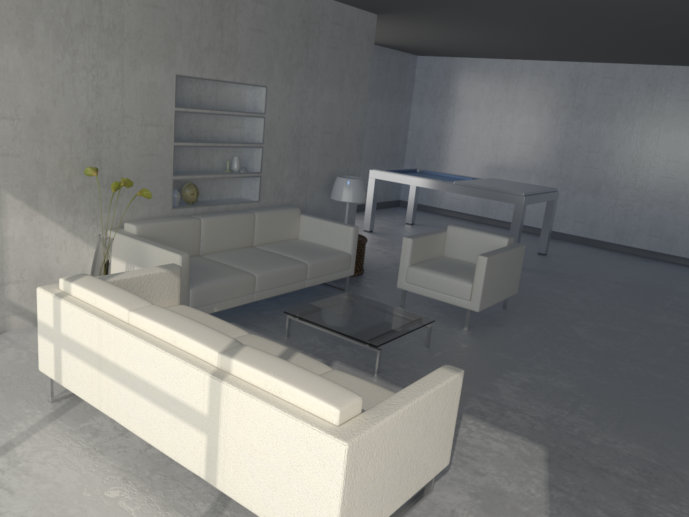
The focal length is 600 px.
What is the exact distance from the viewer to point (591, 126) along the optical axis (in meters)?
8.29

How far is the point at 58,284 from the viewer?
2921 millimetres

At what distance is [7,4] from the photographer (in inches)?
131

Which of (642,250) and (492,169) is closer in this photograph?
(642,250)

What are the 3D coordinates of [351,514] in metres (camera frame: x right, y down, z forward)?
(0.02, 0.82, 1.92)

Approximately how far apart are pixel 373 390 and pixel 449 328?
6.91 feet

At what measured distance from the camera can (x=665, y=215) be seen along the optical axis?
7898 mm

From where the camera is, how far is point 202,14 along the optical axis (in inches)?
172

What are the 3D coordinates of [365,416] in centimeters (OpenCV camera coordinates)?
(7, 52, 197)

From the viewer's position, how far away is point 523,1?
183 inches

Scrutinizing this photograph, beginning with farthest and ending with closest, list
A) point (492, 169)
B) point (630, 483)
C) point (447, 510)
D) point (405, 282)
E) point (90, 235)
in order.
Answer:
point (492, 169)
point (405, 282)
point (90, 235)
point (630, 483)
point (447, 510)

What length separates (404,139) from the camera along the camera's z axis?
32.9ft

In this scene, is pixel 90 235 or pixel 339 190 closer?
pixel 90 235

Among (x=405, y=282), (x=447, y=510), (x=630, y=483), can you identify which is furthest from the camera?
(x=405, y=282)

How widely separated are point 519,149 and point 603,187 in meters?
1.34

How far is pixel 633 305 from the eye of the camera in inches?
227

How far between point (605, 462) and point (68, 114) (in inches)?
144

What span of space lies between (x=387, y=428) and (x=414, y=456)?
1.00 ft

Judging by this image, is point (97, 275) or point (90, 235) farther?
point (90, 235)

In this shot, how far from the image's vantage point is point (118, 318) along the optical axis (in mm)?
2581

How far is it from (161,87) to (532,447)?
3.35 metres

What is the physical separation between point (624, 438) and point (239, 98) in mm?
3849

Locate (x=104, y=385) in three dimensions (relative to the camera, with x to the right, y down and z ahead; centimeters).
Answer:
(-104, 55, 260)
